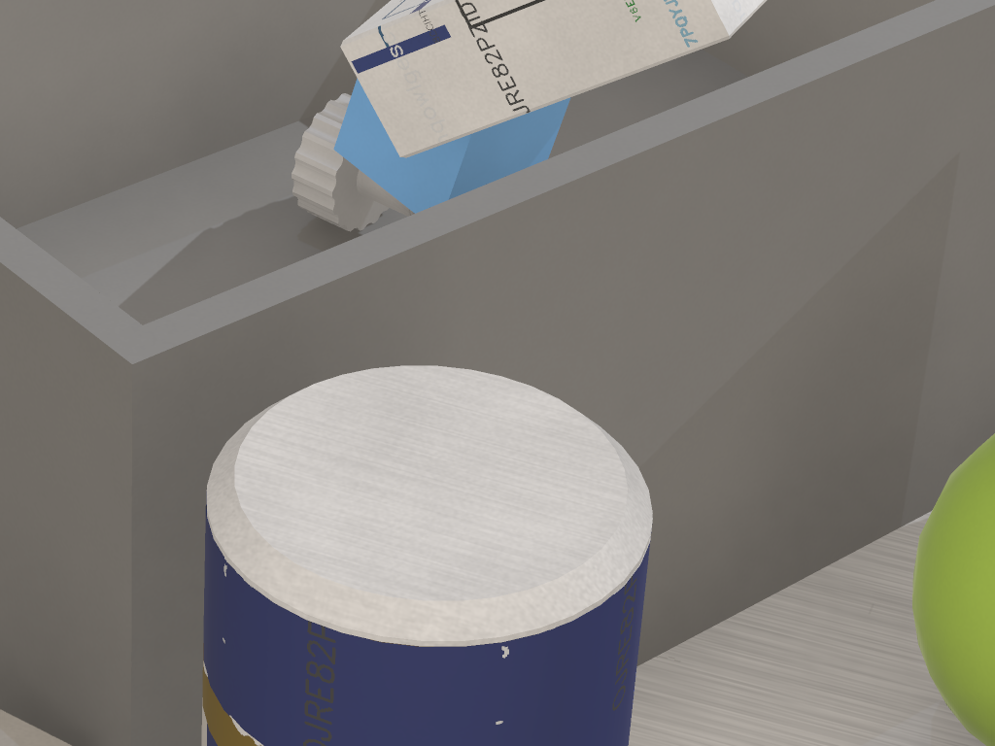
nearest to cam (the spot at column 923, row 195|the spot at column 52, row 408) = the spot at column 52, row 408
distance between the spot at column 914, row 525 and the spot at column 205, row 579 = 9.3 inches
spatial distance the spot at column 52, row 408 to the spot at column 540, row 287 = 3.5 inches
the spot at column 540, row 287 z-depth = 23.9 inches
distance from camera to the spot at column 604, row 408 = 25.0 inches
farther target (the spot at column 264, row 310, the spot at column 914, row 525) = the spot at column 914, row 525
